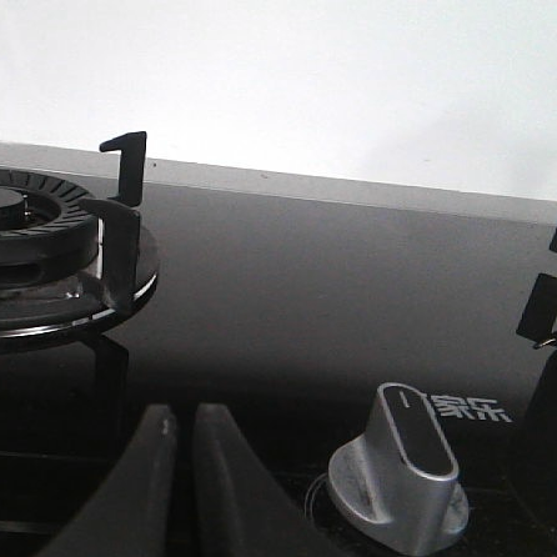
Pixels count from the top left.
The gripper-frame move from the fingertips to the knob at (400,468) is 62 mm right, 43 mm down and 49 mm forward.
